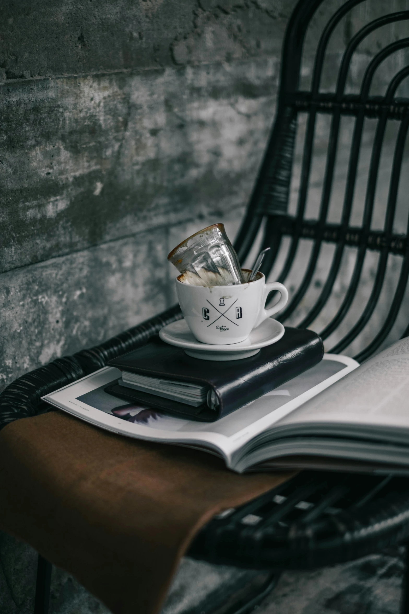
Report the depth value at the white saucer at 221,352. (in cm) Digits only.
101.7
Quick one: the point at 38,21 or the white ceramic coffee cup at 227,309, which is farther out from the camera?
point at 38,21
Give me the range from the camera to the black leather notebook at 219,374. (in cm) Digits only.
97.1
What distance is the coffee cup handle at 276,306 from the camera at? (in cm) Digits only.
107.1
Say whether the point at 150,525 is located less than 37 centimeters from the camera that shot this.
no
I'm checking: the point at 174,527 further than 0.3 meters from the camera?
yes
